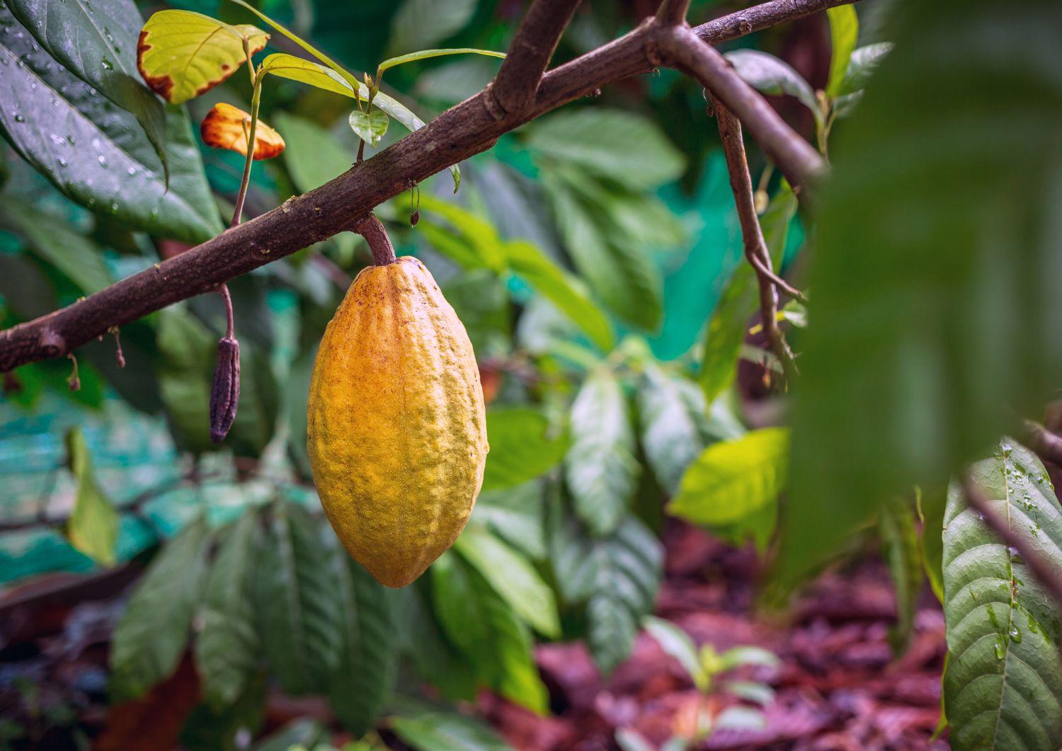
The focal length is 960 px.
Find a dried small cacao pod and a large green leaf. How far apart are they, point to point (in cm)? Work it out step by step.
Dried small cacao pod: at (225, 389), depth ≈ 51.5 cm
Large green leaf: at (743, 301), depth ≈ 65.9 cm
Gap across the image ≈ 31.4 cm
Depth gap = 65.9 − 51.5 = 14.4 cm
Straight-line distance = √(gap across the image² + depth gap²) = √(31.4² + 14.4²) = 34.5 cm
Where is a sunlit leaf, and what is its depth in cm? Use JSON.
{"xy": [89, 506], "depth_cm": 87.0}
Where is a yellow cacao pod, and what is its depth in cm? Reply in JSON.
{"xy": [396, 422], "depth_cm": 44.2}
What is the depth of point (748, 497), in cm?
82.2
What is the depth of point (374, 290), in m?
0.47
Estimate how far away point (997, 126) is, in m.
0.29
